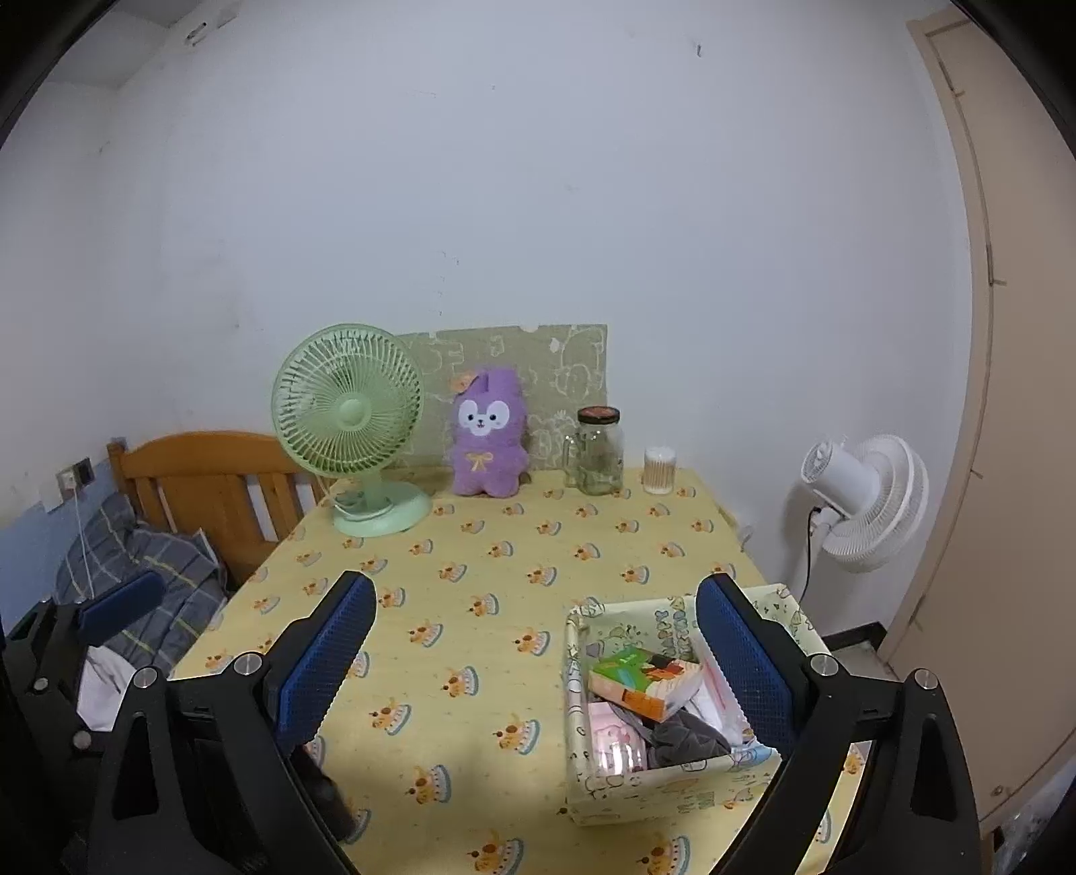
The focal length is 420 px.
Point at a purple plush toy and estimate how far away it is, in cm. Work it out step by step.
Pixel: (487, 411)
Edge pixels: (489, 369), (489, 495)
Size in the image = 495 − 369 = 126 px
True size ≈ 22.3 cm
Depth = focal length × true size ÷ size in the image = 420 × 22.3 ÷ 126 = 74.3 cm
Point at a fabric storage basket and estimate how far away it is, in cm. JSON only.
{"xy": [659, 624], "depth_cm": 30.8}
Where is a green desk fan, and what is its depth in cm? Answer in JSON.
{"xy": [349, 387], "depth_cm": 48.7}
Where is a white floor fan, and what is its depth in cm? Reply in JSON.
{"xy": [872, 487], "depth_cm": 59.0}
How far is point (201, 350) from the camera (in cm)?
72.7
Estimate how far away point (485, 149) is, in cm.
59.1
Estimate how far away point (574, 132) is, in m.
0.574
